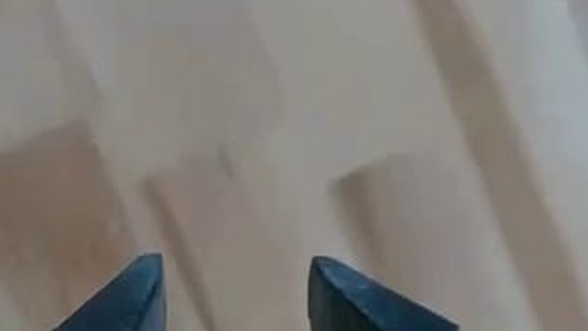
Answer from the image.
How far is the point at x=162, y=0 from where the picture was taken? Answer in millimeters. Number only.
161
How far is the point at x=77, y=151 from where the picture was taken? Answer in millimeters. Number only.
156
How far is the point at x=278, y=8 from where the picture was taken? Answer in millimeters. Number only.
171
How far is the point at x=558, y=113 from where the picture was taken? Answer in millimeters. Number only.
196
